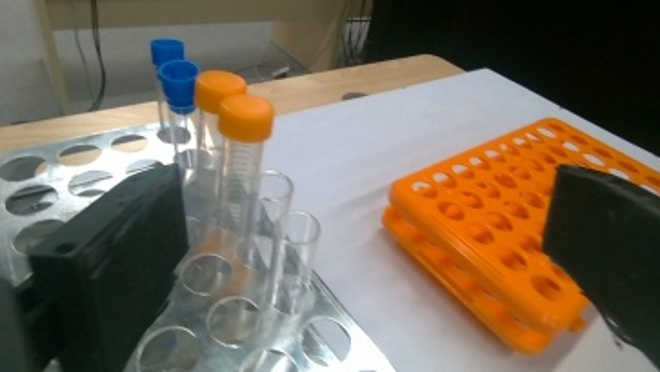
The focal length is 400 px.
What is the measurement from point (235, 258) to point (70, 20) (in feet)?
4.704

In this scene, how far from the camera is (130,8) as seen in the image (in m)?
1.301

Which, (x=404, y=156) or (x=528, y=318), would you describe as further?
(x=404, y=156)

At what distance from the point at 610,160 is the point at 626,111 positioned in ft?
2.738

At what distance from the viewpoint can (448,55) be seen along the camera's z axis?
1381 millimetres

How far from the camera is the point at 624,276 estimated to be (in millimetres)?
73

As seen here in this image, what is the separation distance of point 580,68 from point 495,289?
3.553 ft

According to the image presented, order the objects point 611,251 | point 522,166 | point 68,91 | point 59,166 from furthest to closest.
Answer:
point 68,91, point 522,166, point 59,166, point 611,251

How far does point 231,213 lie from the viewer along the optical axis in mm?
178

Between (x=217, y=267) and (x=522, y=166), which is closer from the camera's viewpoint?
(x=217, y=267)

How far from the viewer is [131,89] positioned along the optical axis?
1.646 metres

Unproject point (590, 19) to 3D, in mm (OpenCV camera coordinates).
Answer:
(669, -431, 1006)

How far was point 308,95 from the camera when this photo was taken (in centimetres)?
48.1

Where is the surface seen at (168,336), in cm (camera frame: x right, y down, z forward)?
(-5.4, 5.0, 13.1)

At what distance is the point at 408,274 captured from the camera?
0.882ft

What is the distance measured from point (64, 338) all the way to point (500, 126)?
0.480 m

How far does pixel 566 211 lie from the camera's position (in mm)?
87

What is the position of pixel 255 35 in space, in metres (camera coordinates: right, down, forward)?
(-0.436, -0.883, 2.270)

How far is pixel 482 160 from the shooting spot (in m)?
0.308

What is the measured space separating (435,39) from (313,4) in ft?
2.006

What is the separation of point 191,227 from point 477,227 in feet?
0.556

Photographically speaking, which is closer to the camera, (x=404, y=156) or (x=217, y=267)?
(x=217, y=267)

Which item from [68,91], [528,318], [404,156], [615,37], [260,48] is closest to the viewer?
[528,318]
